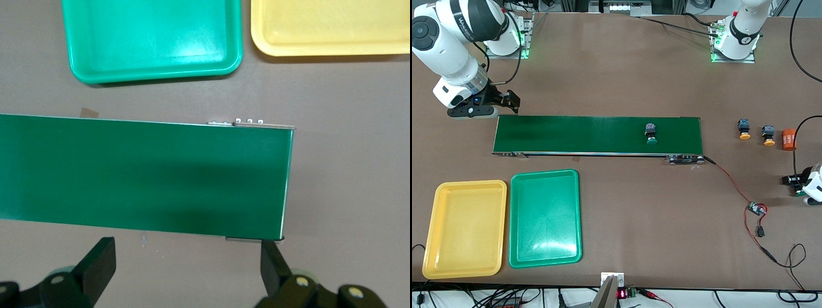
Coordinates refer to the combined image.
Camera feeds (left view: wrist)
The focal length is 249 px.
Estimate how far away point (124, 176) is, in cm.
33.1
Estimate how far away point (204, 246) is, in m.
0.416
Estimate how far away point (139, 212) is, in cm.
33.6
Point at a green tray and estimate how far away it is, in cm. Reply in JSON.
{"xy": [154, 38], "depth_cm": 37.0}
